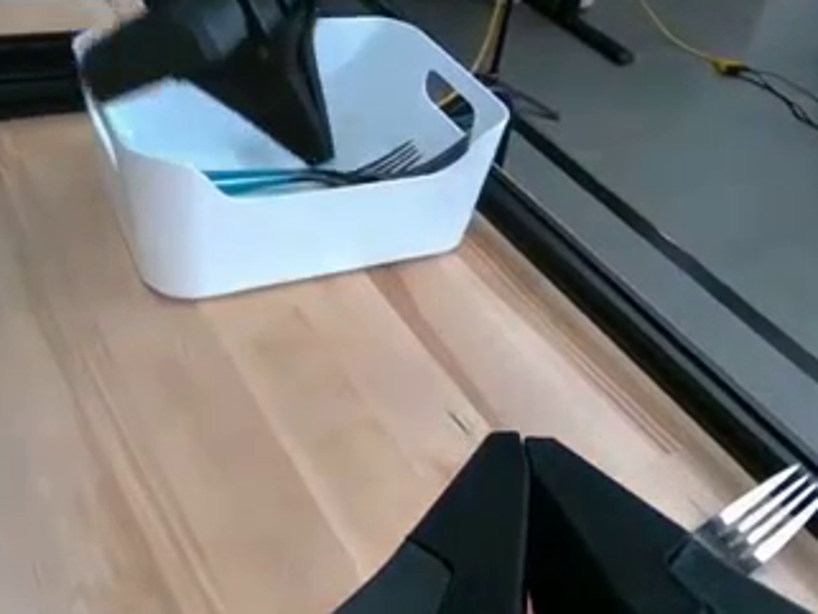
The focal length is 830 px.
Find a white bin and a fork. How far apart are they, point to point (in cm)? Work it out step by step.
White bin: at (215, 243), depth ≈ 37.7 cm
Fork: at (770, 513), depth ≈ 35.3 cm
Difference across the image ≈ 27.2 cm
Depth difference = 37.7 − 35.3 = 2.4 cm
Straight-line distance = √(difference across the image² + depth difference²) = √(27.2² + 2.4²) = 27.3 cm
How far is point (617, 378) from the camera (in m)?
0.413
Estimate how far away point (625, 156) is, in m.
2.539
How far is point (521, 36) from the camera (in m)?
3.089
